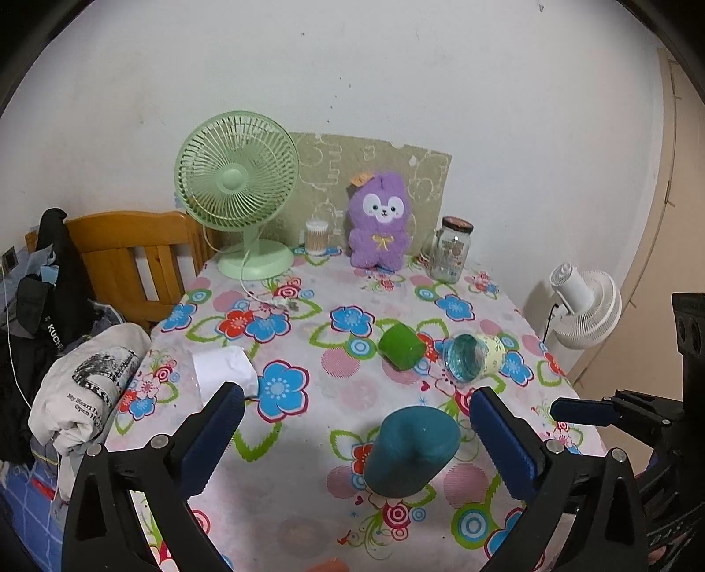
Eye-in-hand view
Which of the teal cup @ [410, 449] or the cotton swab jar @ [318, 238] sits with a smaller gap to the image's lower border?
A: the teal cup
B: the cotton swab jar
A: the teal cup
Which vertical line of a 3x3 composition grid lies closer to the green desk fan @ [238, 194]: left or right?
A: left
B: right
A: left
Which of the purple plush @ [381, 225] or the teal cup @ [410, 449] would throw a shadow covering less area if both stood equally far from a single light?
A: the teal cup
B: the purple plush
A: the teal cup
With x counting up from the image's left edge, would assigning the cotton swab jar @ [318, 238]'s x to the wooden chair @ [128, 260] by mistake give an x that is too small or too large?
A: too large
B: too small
A: too large
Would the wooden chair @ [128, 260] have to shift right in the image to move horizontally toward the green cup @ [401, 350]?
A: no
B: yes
B: yes
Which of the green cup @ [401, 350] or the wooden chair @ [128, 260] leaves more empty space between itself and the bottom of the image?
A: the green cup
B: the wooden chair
B: the wooden chair
